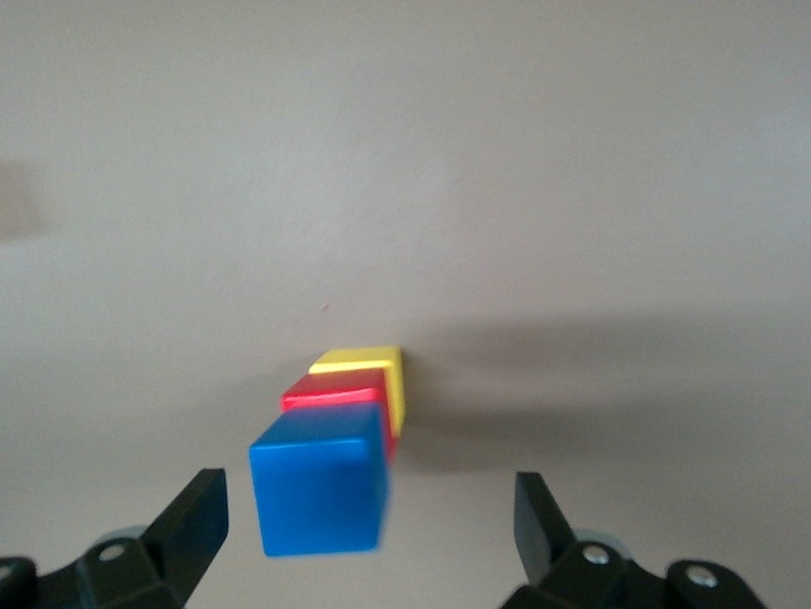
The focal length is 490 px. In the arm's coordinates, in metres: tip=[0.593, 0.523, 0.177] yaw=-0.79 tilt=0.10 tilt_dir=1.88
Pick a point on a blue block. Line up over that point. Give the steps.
Blue block: at (321, 480)
Where the gripper would land: (413, 374)
Offset right in the image ≈ -0.024 m
Offset up in the image ≈ -0.007 m
Image right, in the arm's axes = (cos(yaw), sin(yaw)) = (cos(-0.79), sin(-0.79)) = (0.704, -0.710)
Image up, in the arm's axes = (-sin(yaw), cos(yaw)) = (0.710, 0.704)
Move = offset right × image right + offset up × image up = -0.024 × (0.704, -0.710) + (-0.007) × (0.710, 0.704) = (-0.022, 0.012) m
Goal = tip + move = (0.593, 0.523) + (-0.022, 0.012) = (0.571, 0.535) m
Distance to move = √((-0.022)² + 0.012²) = 0.025 m
Lined up before the move (within 0.02 m)? 0.025 ≥ 0.02, so no
